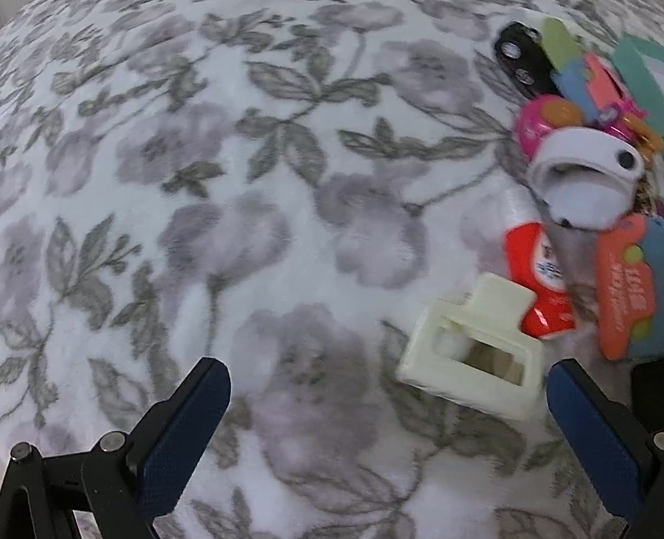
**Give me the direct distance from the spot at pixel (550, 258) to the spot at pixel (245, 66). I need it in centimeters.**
21.4 cm.

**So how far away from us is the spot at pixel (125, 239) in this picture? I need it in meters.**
0.178 m.

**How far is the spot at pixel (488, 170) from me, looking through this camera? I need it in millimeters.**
181 mm.

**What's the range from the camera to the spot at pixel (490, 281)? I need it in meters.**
0.131 m.

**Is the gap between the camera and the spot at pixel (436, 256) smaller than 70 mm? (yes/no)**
No.

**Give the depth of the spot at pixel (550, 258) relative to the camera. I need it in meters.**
0.143 m.

